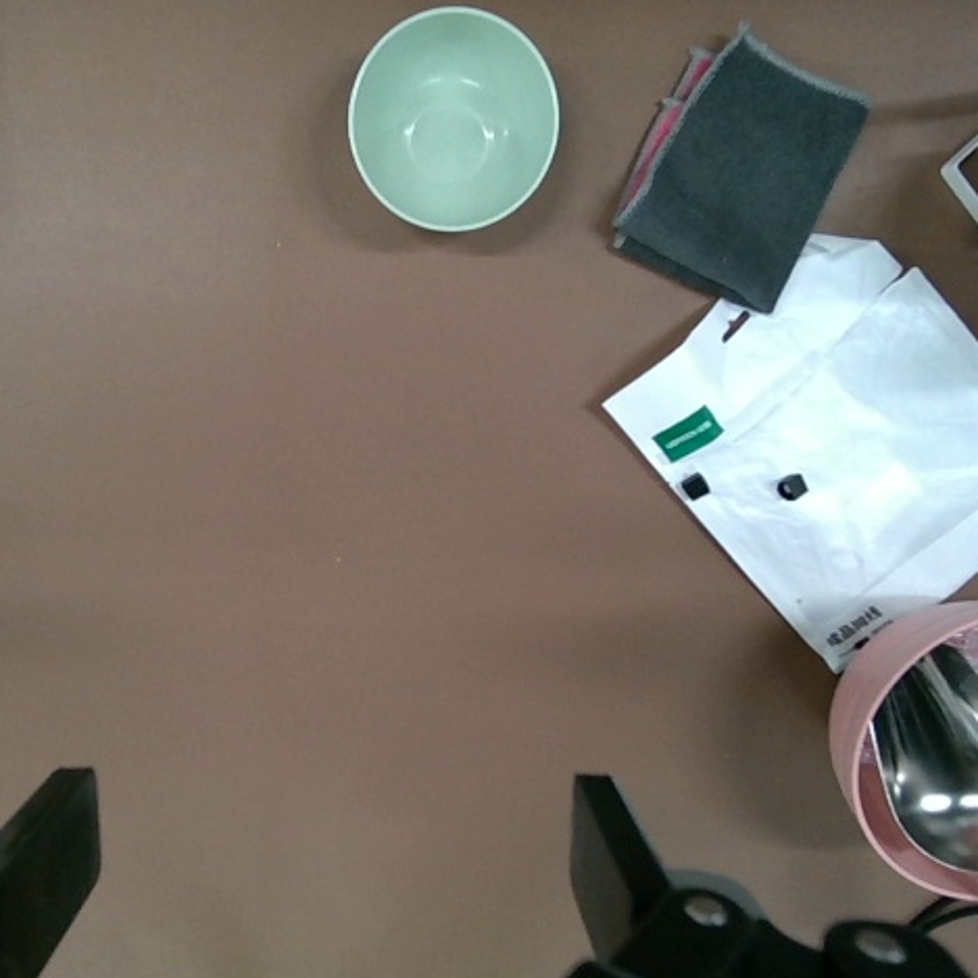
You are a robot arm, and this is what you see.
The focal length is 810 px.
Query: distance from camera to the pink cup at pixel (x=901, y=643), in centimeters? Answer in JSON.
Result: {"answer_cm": 52.0}
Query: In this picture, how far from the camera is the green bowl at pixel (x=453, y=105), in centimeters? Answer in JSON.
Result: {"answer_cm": 49.1}
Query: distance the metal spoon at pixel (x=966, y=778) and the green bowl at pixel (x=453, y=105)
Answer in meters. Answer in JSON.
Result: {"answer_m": 0.537}
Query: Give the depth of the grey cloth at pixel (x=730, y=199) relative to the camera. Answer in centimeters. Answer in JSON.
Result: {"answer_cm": 49.6}
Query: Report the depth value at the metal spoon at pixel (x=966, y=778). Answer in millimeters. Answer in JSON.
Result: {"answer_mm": 514}
